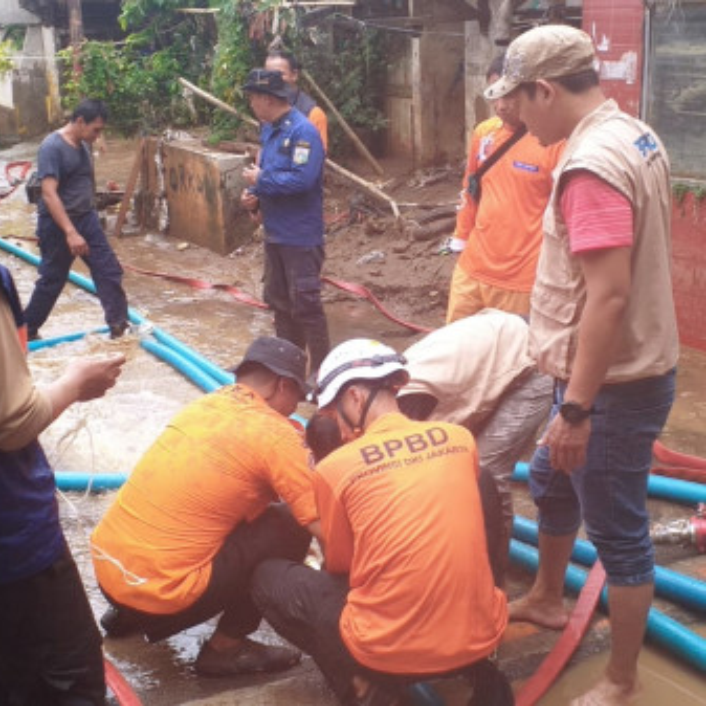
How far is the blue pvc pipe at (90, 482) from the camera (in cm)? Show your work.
Edges: (55, 481), (124, 483)
True size ≈ 35.3 cm
Apparent size = √((124 - 55)² + (483 - 481)²) = 69 px
Focal length ≈ 1040 px
Distance = focal length · true size / apparent size = 1040 · 35.3 / 69 = 532.1 cm
